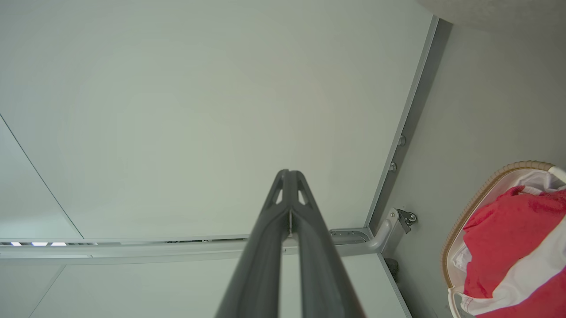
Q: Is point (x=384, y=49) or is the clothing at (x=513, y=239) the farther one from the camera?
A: point (x=384, y=49)
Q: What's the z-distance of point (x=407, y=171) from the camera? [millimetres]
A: 764 millimetres
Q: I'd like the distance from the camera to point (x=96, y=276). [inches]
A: 27.0 inches
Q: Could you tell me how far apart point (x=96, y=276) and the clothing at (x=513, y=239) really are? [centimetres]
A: 105.8 centimetres
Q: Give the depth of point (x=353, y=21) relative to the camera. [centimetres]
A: 52.9 centimetres
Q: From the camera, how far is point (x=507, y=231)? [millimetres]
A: 286 millimetres
